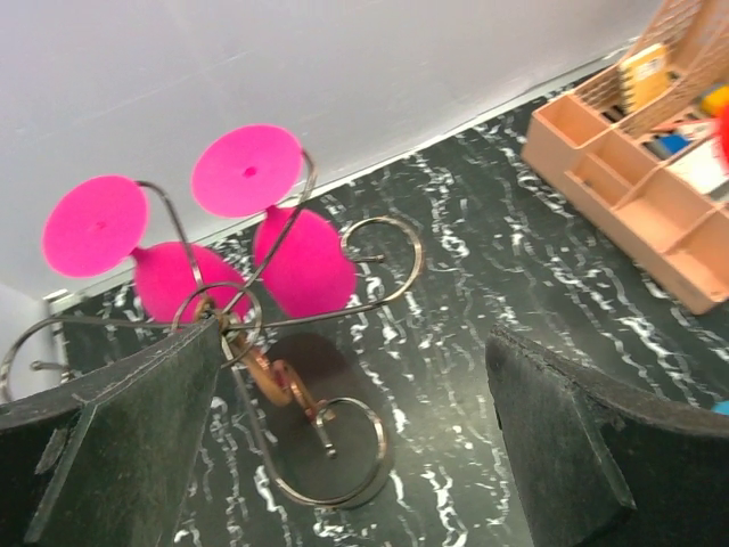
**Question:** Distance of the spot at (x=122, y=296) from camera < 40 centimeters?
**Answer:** No.

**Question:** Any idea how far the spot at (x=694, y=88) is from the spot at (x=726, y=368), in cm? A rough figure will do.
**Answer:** 41 centimeters.

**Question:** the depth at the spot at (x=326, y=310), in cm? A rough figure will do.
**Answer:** 41 centimeters.

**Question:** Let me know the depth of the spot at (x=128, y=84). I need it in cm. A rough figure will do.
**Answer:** 48 centimeters.

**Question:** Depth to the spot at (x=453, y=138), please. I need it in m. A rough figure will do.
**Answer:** 0.72 meters.

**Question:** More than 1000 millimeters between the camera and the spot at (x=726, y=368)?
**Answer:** No.

